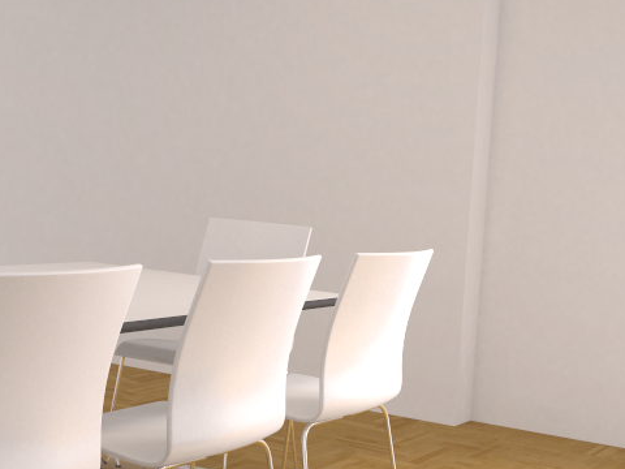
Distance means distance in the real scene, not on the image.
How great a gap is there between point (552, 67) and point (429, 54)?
58 centimetres

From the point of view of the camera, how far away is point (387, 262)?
3.21 meters

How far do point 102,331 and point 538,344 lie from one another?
340 cm

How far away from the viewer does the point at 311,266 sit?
2895 millimetres

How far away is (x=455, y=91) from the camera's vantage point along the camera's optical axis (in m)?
5.37

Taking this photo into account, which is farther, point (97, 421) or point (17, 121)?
point (17, 121)

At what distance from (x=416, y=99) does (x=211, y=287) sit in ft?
10.1

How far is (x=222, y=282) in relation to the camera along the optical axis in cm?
260

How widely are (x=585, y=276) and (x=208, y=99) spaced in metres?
2.19

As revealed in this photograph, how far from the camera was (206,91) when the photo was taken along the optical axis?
20.1ft

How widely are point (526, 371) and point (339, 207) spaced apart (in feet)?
3.95

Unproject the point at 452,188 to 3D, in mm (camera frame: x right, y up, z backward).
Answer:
(656, 217, -5382)

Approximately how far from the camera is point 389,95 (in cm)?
555

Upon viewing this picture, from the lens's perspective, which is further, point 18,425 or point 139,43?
point 139,43

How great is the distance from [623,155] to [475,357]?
1.19m

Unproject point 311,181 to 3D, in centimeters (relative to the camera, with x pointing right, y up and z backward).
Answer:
(0, 27, -579)

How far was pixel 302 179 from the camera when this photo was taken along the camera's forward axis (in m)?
5.81

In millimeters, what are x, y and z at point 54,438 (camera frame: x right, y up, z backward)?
(-499, -393, -2263)

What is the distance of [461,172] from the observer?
5357mm

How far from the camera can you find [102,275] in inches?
86.7

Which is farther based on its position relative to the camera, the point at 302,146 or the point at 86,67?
the point at 86,67

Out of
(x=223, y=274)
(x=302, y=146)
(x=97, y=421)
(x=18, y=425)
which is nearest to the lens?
(x=18, y=425)

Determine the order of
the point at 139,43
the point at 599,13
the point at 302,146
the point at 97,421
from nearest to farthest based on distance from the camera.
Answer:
1. the point at 97,421
2. the point at 599,13
3. the point at 302,146
4. the point at 139,43
